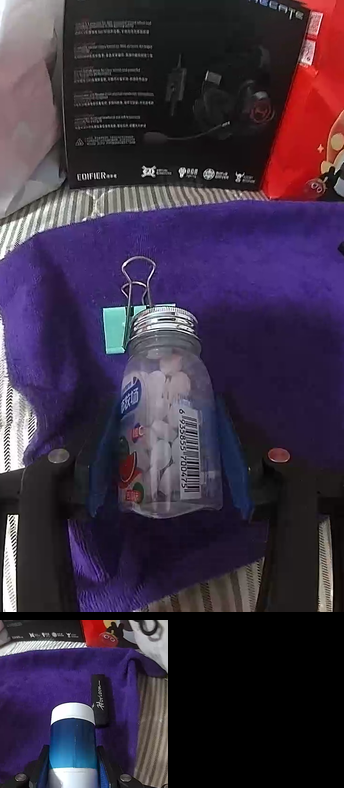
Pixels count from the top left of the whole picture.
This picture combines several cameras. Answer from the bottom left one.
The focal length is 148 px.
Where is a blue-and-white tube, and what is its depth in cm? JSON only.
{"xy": [73, 747], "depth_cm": 9.2}
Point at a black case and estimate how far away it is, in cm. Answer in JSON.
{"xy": [101, 702], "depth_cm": 17.9}
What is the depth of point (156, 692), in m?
0.188
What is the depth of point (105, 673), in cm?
20.7
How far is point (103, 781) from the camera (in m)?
0.080
